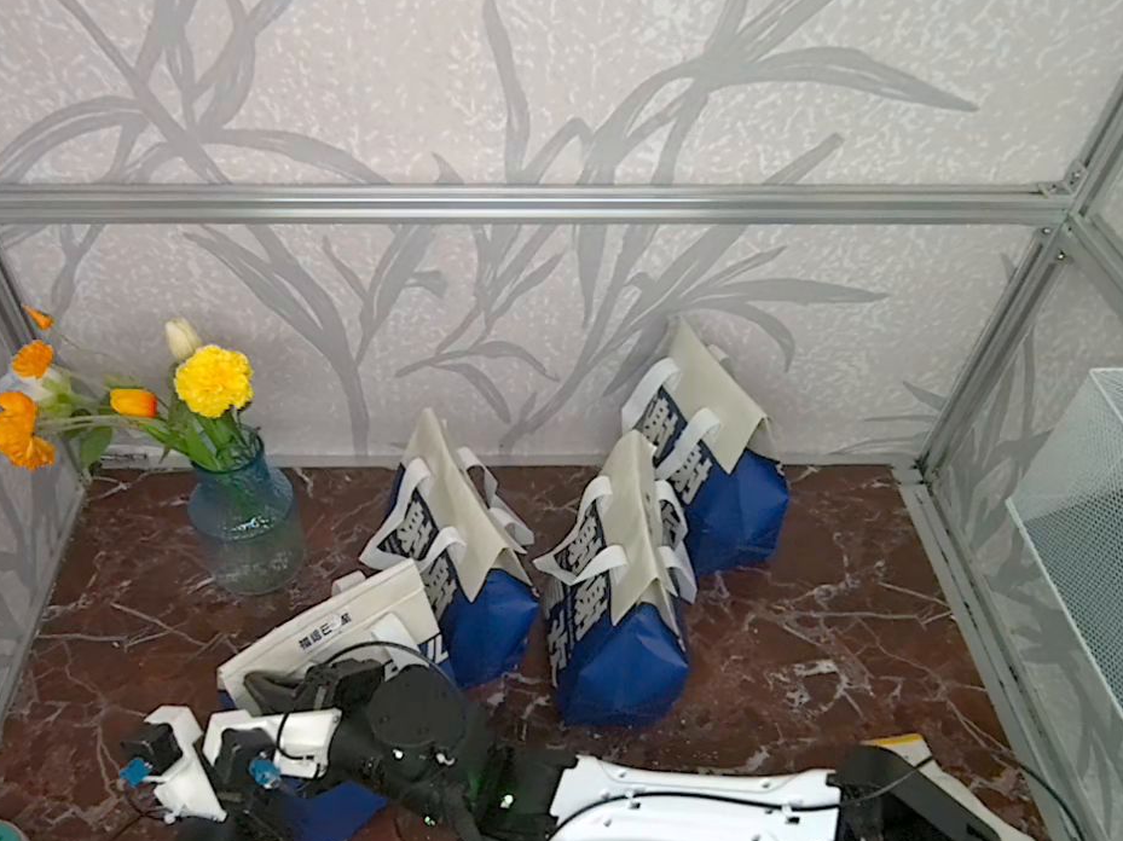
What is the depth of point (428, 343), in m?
1.133
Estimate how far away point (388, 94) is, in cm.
89.8
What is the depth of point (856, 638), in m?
1.051
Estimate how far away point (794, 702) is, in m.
1.000
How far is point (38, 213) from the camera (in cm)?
95.7
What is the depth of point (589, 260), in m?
1.045
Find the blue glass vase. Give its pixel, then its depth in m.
(245, 529), 1.010 m
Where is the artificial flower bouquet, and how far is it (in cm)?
(36, 401), 92.3 cm
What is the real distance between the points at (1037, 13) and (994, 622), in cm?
67.6
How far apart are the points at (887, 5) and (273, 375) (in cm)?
78.2
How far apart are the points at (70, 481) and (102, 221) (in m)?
0.401
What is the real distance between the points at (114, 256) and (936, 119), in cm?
90.6
